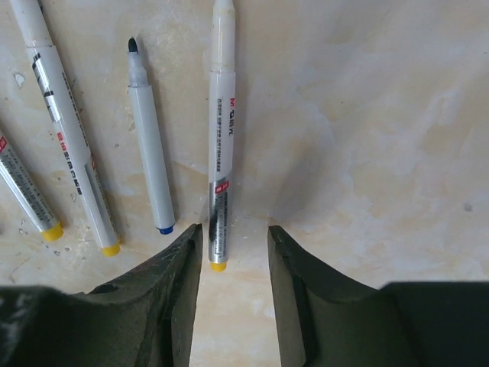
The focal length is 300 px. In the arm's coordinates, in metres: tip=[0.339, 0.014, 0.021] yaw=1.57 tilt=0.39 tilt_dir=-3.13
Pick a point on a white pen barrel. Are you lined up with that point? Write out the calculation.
White pen barrel: at (141, 95)
Spot straight below the gripper: (237, 220)
Gap right in the picture ≈ -0.037 m
Gap up in the picture ≈ 0.064 m
Picture right, in the arm's axes = (cos(yaw), sin(yaw)) = (cos(1.57), sin(1.57)) = (0.001, 1.000)
Picture up, in the arm's axes = (-sin(yaw), cos(yaw)) = (-1.000, 0.001)
Move = gap right × picture right + gap up × picture up = -0.037 × (0.001, 1.000) + 0.064 × (-1.000, 0.001) = (-0.064, -0.037) m
Target = tip + move = (0.339, 0.014) + (-0.064, -0.037) = (0.275, -0.023) m
Length of the move = √((-0.064)² + (-0.037)²) = 0.074 m
Lined up (within 0.02 m)? 0.074 ≥ 0.02, so no
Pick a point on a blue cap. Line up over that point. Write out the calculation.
Blue cap: at (165, 231)
Spot straight below the gripper: (237, 220)
Gap right in the picture ≈ -0.035 m
Gap up in the picture ≈ -0.001 m
Picture right, in the arm's axes = (cos(yaw), sin(yaw)) = (cos(1.57), sin(1.57)) = (0.001, 1.000)
Picture up, in the arm's axes = (-sin(yaw), cos(yaw)) = (-1.000, 0.001)
Move = gap right × picture right + gap up × picture up = -0.035 × (0.001, 1.000) + (-0.001) × (-1.000, 0.001) = (0.001, -0.035) m
Target = tip + move = (0.339, 0.014) + (0.001, -0.035) = (0.340, -0.021) m
Length of the move = √(0.001² + (-0.035)²) = 0.035 m
Already lined up (within 0.02 m)? 0.035 ≥ 0.02, so no
